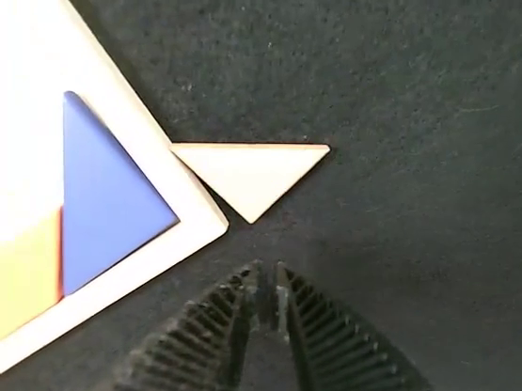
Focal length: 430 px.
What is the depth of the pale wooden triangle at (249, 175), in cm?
15.8
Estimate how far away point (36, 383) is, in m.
0.170
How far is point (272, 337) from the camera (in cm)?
17.6
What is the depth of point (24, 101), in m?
0.135
